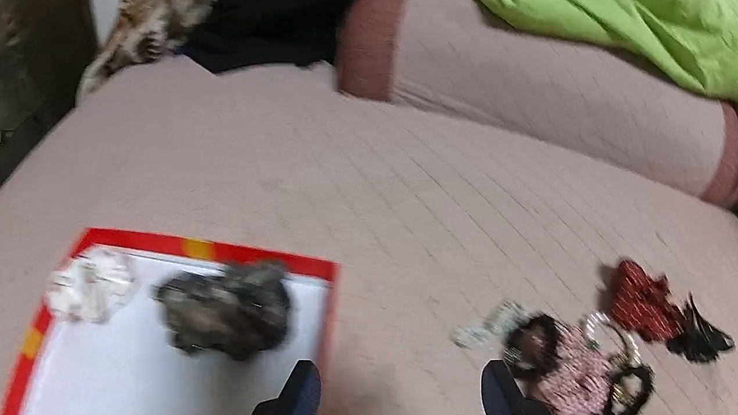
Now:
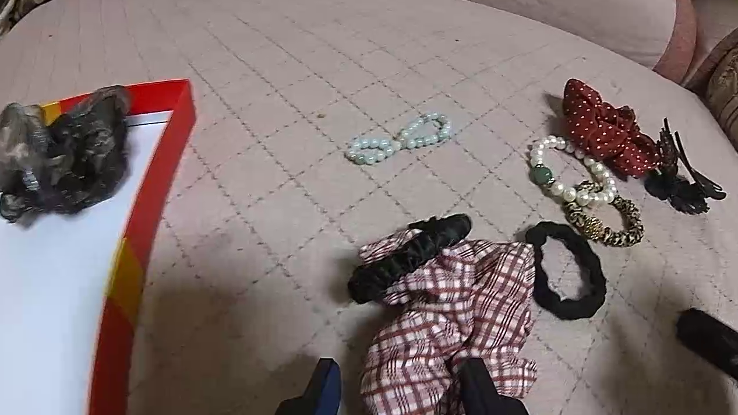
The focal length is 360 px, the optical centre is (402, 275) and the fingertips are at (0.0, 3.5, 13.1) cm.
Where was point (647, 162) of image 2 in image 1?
[669, 330]
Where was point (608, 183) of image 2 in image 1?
[634, 354]
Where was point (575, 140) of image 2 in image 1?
[617, 317]
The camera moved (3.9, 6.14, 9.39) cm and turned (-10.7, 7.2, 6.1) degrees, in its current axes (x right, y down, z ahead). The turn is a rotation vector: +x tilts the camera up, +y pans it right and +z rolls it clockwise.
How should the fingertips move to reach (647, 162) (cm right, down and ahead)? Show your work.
Match in image 1: (669, 330)
Lens distortion: too large to triangulate
Depth by eye ≈ 22.9 cm
Right of the camera ≈ 19.7 cm
Down from the camera ≈ -9.0 cm
From the fingertips = (right, down, depth) − fingertips = (19.7, -9.0, 22.9) − (0.0, 3.5, 13.1) = (19.7, -12.5, 9.8) cm
Between the fingers? no
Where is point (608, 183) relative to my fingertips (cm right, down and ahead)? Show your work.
Match in image 1: (634, 354)
Lens distortion: too large to triangulate
Depth by eye ≈ 21.9 cm
Right of the camera ≈ 14.6 cm
Down from the camera ≈ -6.5 cm
From the fingertips = (right, down, depth) − fingertips = (14.6, -6.5, 21.9) − (0.0, 3.5, 13.1) = (14.6, -10.0, 8.8) cm
Between the fingers? no
